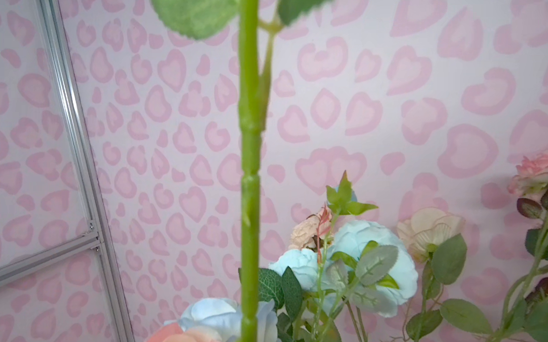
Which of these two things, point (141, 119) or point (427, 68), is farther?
point (141, 119)

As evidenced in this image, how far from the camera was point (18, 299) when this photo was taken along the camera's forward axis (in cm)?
56.7

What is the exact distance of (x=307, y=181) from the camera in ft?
1.83

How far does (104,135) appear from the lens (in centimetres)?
71.0

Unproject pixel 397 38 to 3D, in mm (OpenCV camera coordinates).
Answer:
(178, -180, 486)

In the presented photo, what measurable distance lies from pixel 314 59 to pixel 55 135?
614 millimetres

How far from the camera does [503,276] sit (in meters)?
0.47

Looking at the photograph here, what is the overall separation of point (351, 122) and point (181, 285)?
0.52 meters

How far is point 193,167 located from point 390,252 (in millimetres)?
480

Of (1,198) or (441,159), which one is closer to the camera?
(441,159)

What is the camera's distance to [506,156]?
451 millimetres

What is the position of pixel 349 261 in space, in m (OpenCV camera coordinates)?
(0.061, 0.071, 0.251)

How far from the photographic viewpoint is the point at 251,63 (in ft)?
0.23

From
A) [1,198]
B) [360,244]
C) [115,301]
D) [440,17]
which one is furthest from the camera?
[115,301]

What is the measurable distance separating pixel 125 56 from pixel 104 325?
64.8 centimetres

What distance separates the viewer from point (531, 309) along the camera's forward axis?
1.013 feet

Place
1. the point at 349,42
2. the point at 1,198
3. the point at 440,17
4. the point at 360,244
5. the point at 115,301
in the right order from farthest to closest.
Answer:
the point at 115,301, the point at 1,198, the point at 349,42, the point at 440,17, the point at 360,244

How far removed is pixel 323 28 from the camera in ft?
1.71

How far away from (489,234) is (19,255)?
2.858 feet

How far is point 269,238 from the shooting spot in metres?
0.60

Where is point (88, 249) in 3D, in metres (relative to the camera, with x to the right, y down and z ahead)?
(-0.485, 0.193, 0.723)

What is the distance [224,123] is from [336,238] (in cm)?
39.6

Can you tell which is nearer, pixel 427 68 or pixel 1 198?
pixel 427 68
